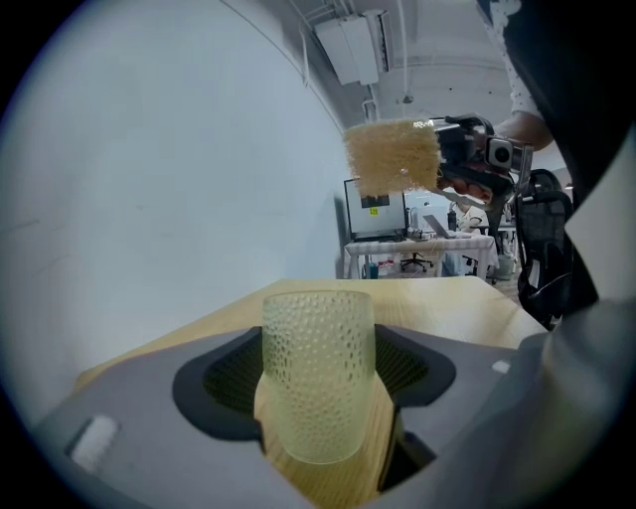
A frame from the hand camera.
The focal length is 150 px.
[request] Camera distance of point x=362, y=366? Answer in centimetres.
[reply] 6.6 cm
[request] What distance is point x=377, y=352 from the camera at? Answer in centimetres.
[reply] 7.5 cm
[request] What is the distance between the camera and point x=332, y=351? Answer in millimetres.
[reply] 62 mm
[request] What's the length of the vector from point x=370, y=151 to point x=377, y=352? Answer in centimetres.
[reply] 15.6 cm
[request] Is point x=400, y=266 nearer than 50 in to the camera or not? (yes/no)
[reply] No
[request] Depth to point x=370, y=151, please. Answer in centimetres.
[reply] 11.6 cm
